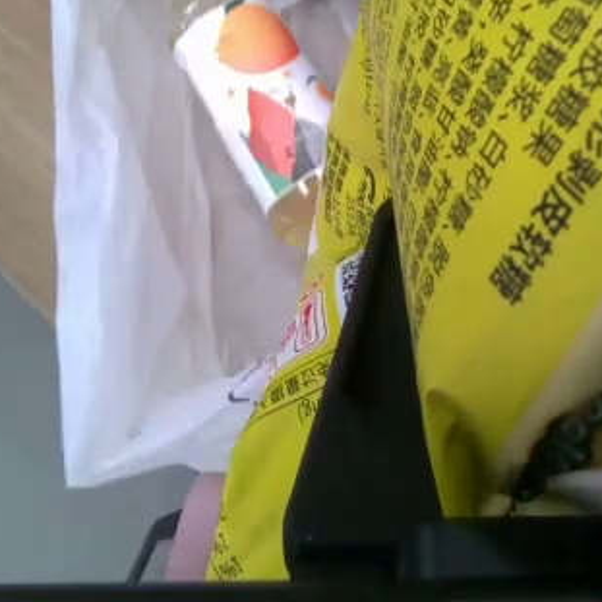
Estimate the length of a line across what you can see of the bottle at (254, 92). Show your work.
True size ~ 6.0 cm
Endpoints: (213, 117), (308, 62)
Apparent size = sqrt((308 - 213)**2 + (117 - 62)**2) = 110 px
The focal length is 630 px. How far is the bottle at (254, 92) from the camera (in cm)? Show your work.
Depth = focal length * true size / apparent size = 630 * 6.0 / 110 = 34.4 cm
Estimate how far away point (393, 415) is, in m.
0.077
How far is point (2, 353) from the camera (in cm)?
115.2
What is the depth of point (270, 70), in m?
0.340
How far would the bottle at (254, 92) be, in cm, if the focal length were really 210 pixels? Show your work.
Depth = focal length * true size / apparent size = 210 * 6.0 / 110 = 11.5 cm
